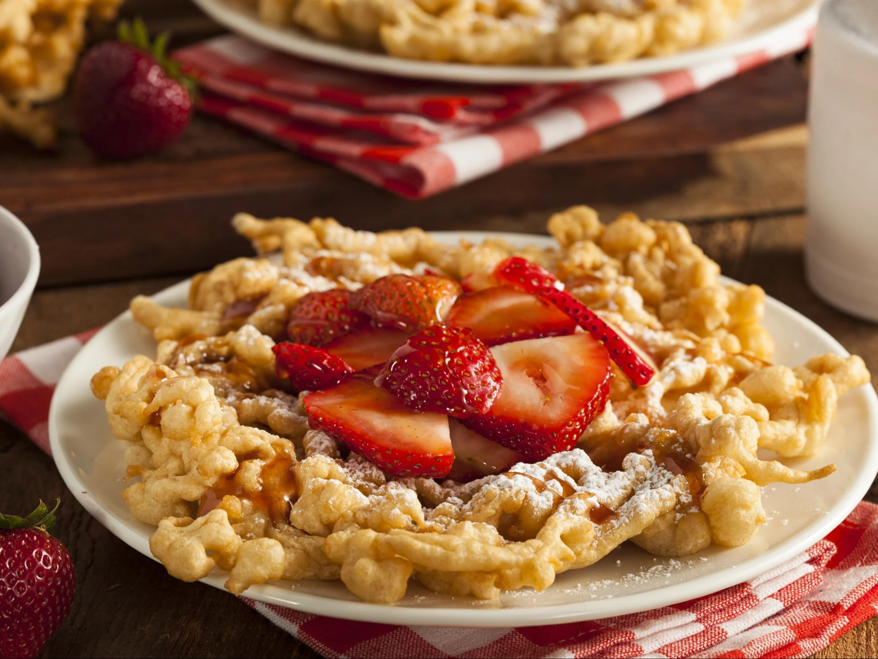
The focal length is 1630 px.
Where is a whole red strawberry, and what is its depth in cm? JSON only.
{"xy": [132, 96], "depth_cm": 54.8}
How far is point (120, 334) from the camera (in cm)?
45.4
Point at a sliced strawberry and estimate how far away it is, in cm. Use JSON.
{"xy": [576, 311], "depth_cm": 41.7}
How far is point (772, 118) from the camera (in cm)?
60.6
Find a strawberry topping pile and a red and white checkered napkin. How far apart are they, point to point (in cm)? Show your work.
Strawberry topping pile: pixel (454, 368), depth ≈ 38.9 cm
Red and white checkered napkin: pixel (428, 113), depth ≈ 56.2 cm
Gap across the image ≈ 8.4 cm
Depth gap = 56.2 − 38.9 = 17.3 cm
Straight-line distance = √(gap across the image² + depth gap²) = √(8.4² + 17.3²) = 19.2 cm
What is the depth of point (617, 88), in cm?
59.7
